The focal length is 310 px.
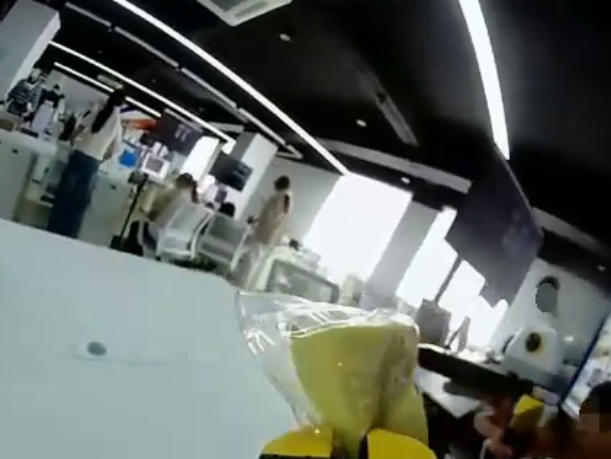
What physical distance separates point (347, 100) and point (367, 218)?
6.863 ft

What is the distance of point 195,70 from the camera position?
4.47m

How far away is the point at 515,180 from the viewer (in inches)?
31.58

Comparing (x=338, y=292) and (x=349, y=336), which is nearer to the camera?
(x=349, y=336)

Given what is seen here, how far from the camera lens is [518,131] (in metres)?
2.11

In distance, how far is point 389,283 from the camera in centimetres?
439.0

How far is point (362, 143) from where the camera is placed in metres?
4.28

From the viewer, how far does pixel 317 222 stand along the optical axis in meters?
5.44

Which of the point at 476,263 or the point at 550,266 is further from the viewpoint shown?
the point at 550,266

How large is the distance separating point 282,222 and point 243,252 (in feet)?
1.80

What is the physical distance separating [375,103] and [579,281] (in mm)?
3312

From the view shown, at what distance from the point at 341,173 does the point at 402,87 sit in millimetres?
2850

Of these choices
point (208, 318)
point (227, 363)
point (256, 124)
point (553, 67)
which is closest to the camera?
point (227, 363)

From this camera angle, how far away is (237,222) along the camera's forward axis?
9.827 ft

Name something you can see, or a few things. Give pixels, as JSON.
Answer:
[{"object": "clear plastic bag", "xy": [347, 371]}, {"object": "white table", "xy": [47, 398]}]

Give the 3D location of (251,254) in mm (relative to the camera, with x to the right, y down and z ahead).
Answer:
(-604, 273, 3412)

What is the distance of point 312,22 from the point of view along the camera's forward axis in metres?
2.38

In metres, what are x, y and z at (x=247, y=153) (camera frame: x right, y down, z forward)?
(-1.127, -1.469, 5.704)
